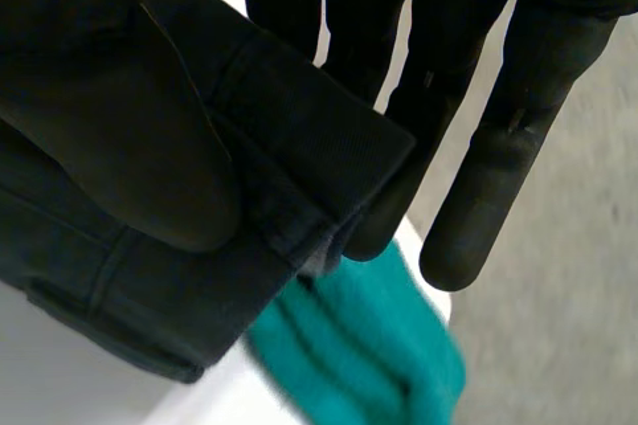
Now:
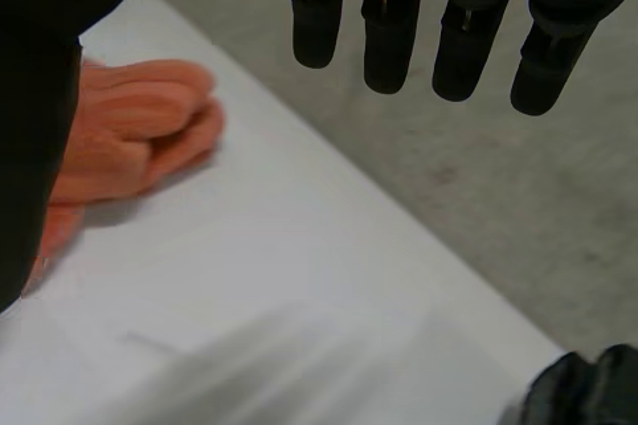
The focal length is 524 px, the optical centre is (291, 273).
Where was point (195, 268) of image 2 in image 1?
out of view
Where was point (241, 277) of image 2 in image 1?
out of view
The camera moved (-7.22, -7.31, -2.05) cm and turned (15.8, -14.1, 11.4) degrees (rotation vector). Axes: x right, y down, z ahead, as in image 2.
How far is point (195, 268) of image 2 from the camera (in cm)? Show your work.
Match in image 1: out of view, so can't triangulate
Depth ≈ 35.7 cm
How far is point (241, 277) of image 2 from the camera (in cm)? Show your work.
Match in image 1: out of view, so can't triangulate
Depth ≈ 37.9 cm
